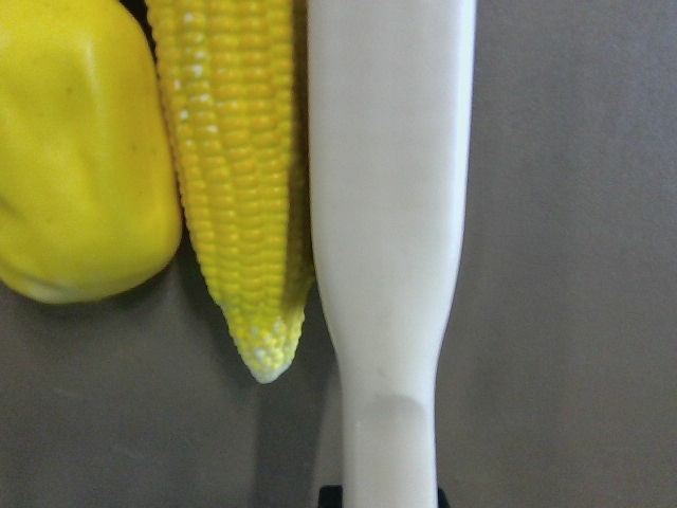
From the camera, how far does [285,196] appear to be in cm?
13.8

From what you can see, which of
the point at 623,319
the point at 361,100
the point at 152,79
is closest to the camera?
the point at 361,100

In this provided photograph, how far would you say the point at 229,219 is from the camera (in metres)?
0.14

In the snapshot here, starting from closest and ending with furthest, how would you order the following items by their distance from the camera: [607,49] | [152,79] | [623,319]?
[152,79] → [607,49] → [623,319]

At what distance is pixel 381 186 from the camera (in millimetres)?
115

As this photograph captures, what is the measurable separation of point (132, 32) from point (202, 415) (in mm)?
141

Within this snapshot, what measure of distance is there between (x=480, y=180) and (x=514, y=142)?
0.02m

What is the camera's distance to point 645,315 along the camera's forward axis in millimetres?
203

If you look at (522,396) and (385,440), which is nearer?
(385,440)

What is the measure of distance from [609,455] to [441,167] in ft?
0.58

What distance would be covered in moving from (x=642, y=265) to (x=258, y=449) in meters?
0.17

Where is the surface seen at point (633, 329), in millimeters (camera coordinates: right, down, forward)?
(123, 32, 204)

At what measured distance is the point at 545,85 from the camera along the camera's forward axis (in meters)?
0.18

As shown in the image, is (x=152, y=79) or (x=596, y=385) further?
(x=596, y=385)

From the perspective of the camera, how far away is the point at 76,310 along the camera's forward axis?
0.18m

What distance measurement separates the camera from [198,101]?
0.429 feet

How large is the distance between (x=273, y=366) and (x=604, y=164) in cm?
14.5

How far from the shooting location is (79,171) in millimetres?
133

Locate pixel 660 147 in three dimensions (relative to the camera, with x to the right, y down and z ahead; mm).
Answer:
(124, -40, 188)

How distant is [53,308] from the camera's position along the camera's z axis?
183 millimetres

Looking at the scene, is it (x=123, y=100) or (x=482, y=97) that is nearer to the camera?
(x=123, y=100)

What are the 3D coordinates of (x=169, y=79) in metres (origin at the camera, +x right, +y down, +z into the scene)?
(-0.046, -0.047, 0.132)

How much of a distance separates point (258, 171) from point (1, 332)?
4.99 inches
